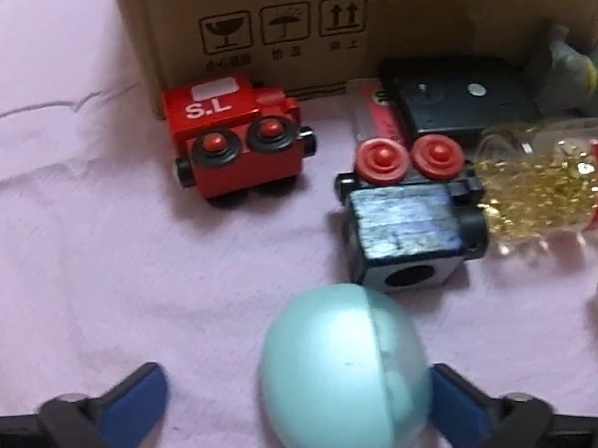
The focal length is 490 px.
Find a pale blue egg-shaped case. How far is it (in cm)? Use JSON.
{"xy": [345, 377], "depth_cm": 13.5}
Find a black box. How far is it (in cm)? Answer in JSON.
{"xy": [461, 103], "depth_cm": 19.2}
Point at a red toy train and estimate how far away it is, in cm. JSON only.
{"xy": [235, 140], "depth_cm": 17.0}
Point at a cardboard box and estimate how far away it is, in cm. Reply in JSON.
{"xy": [370, 16], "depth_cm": 18.5}
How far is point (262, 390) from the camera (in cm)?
14.3
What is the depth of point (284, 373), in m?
0.139
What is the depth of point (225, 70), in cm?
19.5
